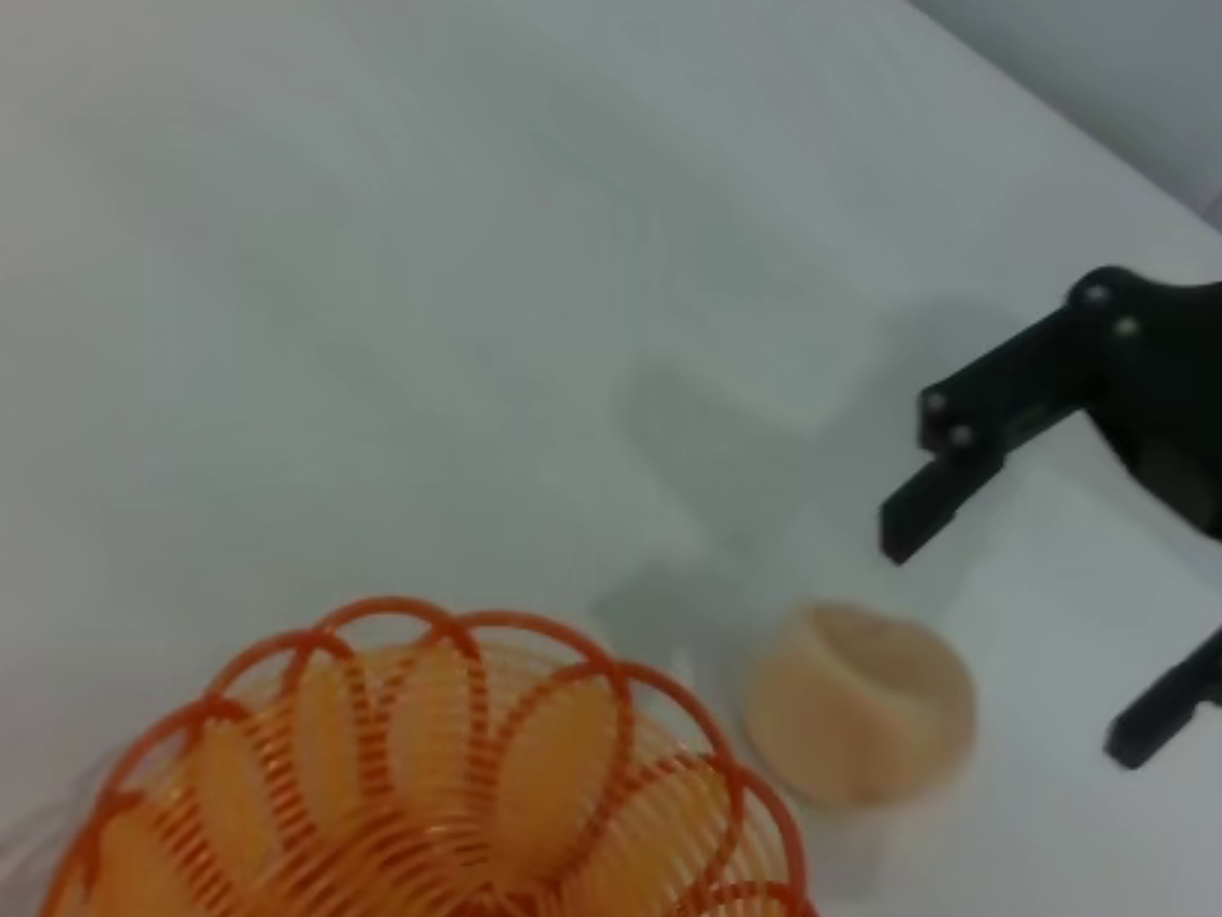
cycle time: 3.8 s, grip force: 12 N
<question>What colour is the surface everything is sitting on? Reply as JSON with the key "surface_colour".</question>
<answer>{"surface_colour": "white"}</answer>
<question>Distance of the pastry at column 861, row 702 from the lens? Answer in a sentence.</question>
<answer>It's roughly 44 centimetres from the lens.</answer>
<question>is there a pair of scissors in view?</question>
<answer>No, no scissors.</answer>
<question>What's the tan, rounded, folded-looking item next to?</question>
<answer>It's next to the orange woven basket.</answer>
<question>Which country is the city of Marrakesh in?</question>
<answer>Morocco</answer>
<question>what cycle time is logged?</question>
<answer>The logged cycle time is 3.8 s.</answer>
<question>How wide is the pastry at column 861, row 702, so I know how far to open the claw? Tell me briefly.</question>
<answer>Best guess: 6 centimetres.</answer>
